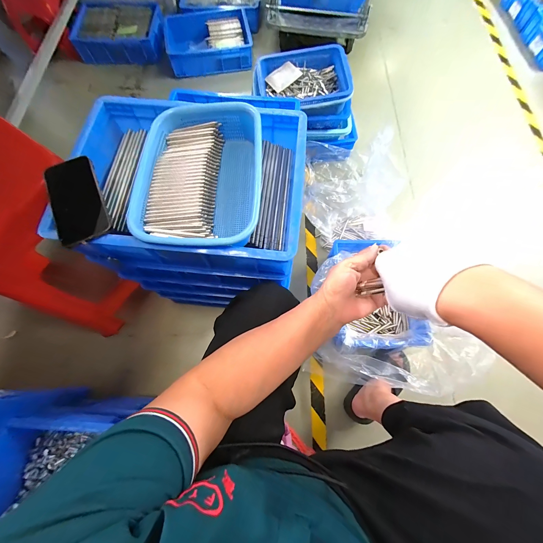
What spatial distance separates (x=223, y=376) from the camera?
0.30 m

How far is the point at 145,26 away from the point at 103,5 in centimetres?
26.6

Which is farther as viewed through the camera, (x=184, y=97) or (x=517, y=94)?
(x=517, y=94)

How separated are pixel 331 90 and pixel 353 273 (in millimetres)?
851

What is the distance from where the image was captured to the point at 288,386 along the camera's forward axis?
43.9 cm

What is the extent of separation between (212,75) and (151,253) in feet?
4.16

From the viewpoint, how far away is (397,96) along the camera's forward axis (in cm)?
133.8

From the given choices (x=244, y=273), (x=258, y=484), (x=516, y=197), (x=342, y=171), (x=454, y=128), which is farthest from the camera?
(x=454, y=128)

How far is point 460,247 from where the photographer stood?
4.358 feet

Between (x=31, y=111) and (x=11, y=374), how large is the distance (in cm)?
110.2

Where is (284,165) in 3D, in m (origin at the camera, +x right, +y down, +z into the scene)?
(0.027, -0.217, 0.503)

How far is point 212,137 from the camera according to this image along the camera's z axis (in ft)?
1.55

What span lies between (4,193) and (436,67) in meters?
1.89

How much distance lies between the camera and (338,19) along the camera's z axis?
1.11 meters

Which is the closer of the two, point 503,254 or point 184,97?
point 184,97

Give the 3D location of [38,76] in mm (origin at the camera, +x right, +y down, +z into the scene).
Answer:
(-1042, -872, 1096)

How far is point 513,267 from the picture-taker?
3.725 feet

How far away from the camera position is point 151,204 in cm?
41.2

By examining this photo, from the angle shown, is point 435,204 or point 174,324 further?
point 435,204

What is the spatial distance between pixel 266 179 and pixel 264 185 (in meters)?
0.02

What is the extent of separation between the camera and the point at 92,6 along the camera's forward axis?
1.25 metres

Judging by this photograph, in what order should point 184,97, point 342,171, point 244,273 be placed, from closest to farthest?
point 244,273, point 184,97, point 342,171

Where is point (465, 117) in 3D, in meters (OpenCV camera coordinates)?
(0.974, -0.774, 1.231)
